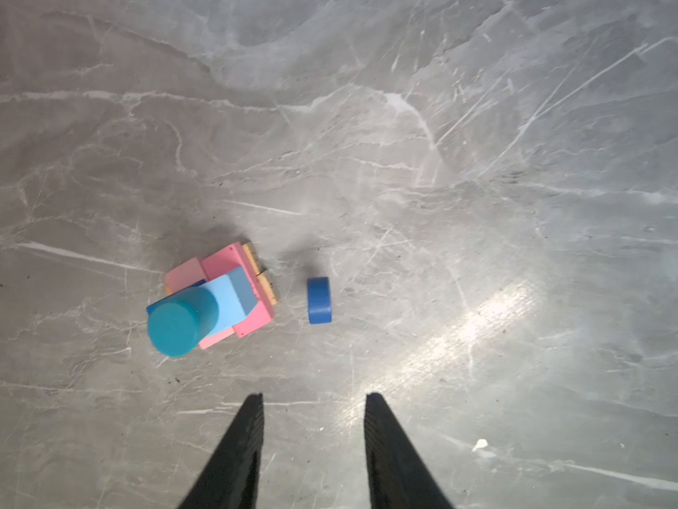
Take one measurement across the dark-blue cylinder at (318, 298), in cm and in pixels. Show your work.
Actual size ≈ 3.4 cm
Edges: (317, 277), (321, 324)
Size in the image = √((321 - 317)² + (324 - 277)²) = 47 px
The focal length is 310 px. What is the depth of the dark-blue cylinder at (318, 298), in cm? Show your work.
Distance from the camera = focal length · actual size / size in the image = 310 · 3.4 / 47 = 22.4 cm
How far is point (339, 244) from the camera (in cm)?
24.9
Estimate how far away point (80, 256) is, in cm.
26.8
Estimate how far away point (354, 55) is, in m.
0.238
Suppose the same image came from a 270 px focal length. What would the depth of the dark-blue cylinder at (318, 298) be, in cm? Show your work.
Distance from the camera = focal length · actual size / size in the image = 270 · 3.4 / 47 = 19.5 cm
